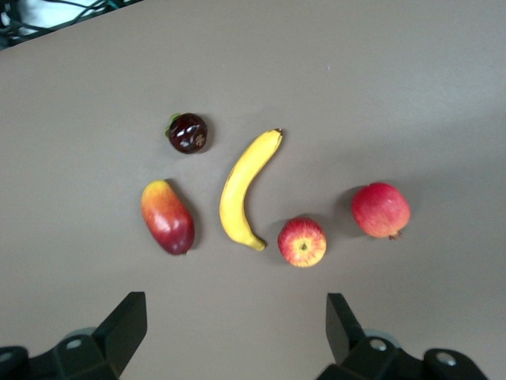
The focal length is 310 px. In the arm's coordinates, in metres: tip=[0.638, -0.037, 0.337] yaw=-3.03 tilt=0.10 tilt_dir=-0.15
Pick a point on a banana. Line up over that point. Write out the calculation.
Banana: at (262, 148)
Where the gripper would land: (269, 218)
Offset right in the image ~ -0.005 m
Offset up in the image ~ 0.109 m
Image right, in the arm's axes = (cos(yaw), sin(yaw)) = (cos(-3.03), sin(-3.03)) = (-0.994, -0.111)
Image up, in the arm's axes = (-sin(yaw), cos(yaw)) = (0.111, -0.994)
Move = offset right * image right + offset up * image up = -0.005 * (-0.994, -0.111) + 0.109 * (0.111, -0.994) = (0.017, -0.108) m
Target = tip + move = (0.638, -0.037) + (0.017, -0.108) = (0.655, -0.145) m
Length of the move = sqrt(0.017**2 + (-0.108)**2) = 0.109 m
Lined up before moving (within 0.02 m)? 0.109 >= 0.02, so no
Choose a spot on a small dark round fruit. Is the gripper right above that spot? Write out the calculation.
Small dark round fruit: at (186, 131)
Where the gripper would land: (269, 218)
Offset right in the image ~ -0.114 m
Offset up in the image ~ 0.136 m
Image right, in the arm's axes = (cos(yaw), sin(yaw)) = (cos(-3.03), sin(-3.03)) = (-0.994, -0.111)
Image up, in the arm's axes = (-sin(yaw), cos(yaw)) = (0.111, -0.994)
Move = offset right * image right + offset up * image up = -0.114 * (-0.994, -0.111) + 0.136 * (0.111, -0.994) = (0.128, -0.123) m
Target = tip + move = (0.638, -0.037) + (0.128, -0.123) = (0.766, -0.160) m
Length of the move = sqrt(0.128**2 + (-0.123)**2) = 0.178 m
Lined up (within 0.02 m)? 0.178 >= 0.02, so no
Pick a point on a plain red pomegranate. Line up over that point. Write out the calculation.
Plain red pomegranate: at (380, 209)
Where the gripper would land: (269, 218)
Offset right in the image ~ 0.155 m
Offset up in the image ~ 0.021 m
Image right, in the arm's axes = (cos(yaw), sin(yaw)) = (cos(-3.03), sin(-3.03)) = (-0.994, -0.111)
Image up, in the arm's axes = (-sin(yaw), cos(yaw)) = (0.111, -0.994)
Move = offset right * image right + offset up * image up = 0.155 * (-0.994, -0.111) + 0.021 * (0.111, -0.994) = (-0.152, -0.038) m
Target = tip + move = (0.638, -0.037) + (-0.152, -0.038) = (0.486, -0.075) m
Length of the move = sqrt((-0.152)**2 + (-0.038)**2) = 0.157 m
Lined up before moving (within 0.02 m)? 0.157 >= 0.02, so no
